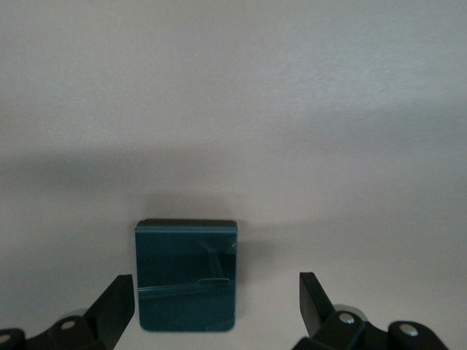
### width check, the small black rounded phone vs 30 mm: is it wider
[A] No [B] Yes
B

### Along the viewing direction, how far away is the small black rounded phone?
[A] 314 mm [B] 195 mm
B

